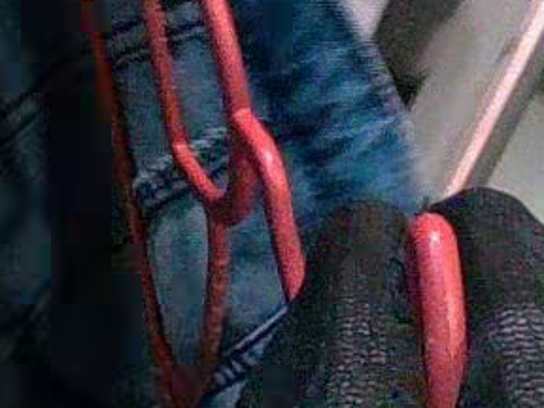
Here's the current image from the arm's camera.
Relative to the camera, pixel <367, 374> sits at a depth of 64mm.
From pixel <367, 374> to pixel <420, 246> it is 19mm.
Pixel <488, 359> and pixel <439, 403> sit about 6mm from each other.
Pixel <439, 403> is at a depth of 68mm.
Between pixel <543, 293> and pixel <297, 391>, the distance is 26mm.
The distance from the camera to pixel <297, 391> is 65mm.
